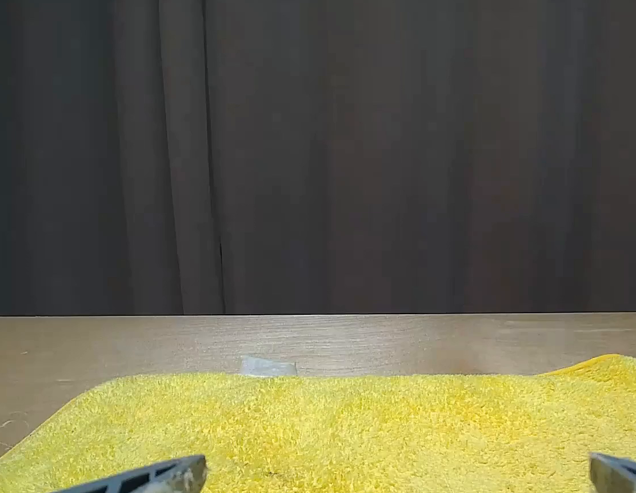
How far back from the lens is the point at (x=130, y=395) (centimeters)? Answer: 31.5 cm
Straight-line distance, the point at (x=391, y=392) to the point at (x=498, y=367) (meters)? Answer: 0.094 m
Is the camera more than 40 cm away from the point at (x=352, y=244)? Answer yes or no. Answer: Yes
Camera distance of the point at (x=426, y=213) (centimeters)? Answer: 98.7 cm
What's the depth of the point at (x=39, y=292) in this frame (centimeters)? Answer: 107.4 cm
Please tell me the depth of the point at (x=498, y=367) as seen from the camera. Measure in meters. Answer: 0.353 m
